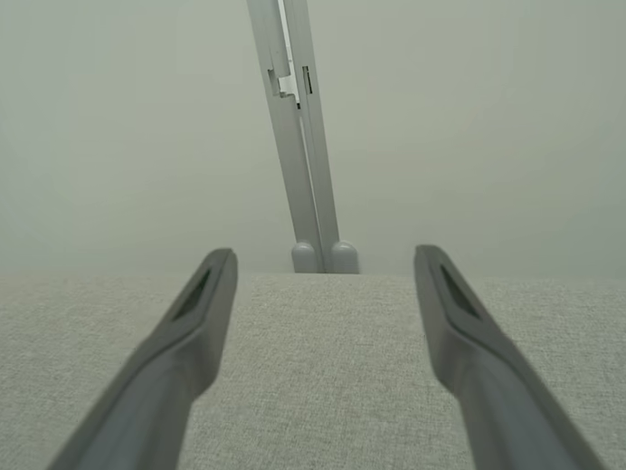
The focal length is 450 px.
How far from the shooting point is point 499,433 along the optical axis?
68 millimetres

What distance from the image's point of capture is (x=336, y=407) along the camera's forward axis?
0.791 ft

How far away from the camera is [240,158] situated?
667mm

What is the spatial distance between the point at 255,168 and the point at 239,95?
4.28 inches

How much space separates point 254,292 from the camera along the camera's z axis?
14.75 inches

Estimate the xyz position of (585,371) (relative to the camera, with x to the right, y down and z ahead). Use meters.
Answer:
(0.147, 0.074, 0.241)

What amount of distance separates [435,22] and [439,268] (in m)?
0.494

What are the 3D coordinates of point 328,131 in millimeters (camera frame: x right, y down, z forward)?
(22, -142, 609)

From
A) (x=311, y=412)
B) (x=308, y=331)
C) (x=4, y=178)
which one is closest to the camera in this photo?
(x=311, y=412)

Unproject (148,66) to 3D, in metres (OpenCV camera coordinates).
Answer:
(-0.239, -0.245, 0.639)

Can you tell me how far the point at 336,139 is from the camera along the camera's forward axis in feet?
2.004

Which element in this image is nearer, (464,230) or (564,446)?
(564,446)

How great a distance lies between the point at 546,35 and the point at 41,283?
603 mm

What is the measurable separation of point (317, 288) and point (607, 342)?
202mm

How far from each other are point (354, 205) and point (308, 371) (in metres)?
0.406

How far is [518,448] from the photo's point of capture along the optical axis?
0.213 ft

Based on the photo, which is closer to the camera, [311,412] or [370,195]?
[311,412]

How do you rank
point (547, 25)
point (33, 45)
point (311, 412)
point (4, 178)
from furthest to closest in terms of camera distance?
point (4, 178) > point (33, 45) > point (547, 25) > point (311, 412)

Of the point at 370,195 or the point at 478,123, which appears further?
the point at 370,195

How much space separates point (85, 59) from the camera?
66.2 centimetres

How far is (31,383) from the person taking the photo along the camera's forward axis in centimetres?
29.7

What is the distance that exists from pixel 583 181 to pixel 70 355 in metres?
0.575

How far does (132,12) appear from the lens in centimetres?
60.7
